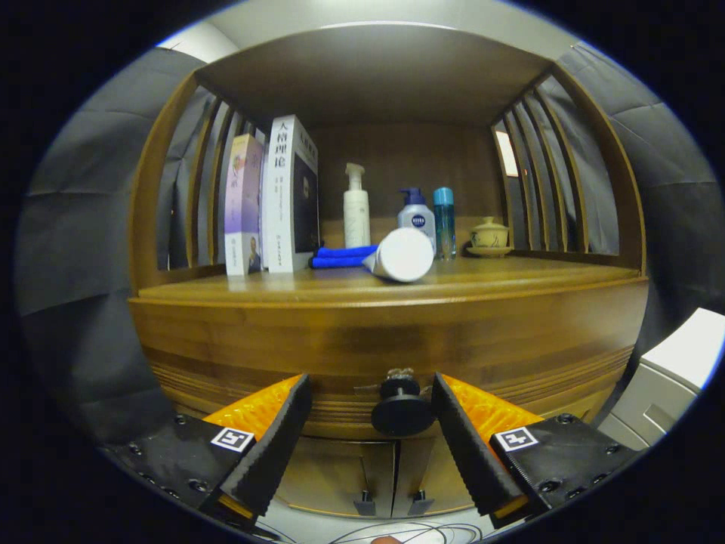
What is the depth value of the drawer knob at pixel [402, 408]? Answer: 11.3 cm
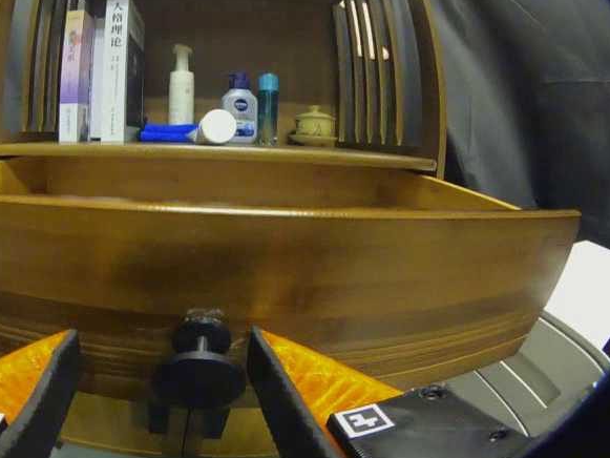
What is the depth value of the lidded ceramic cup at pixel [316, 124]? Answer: 59.5 cm
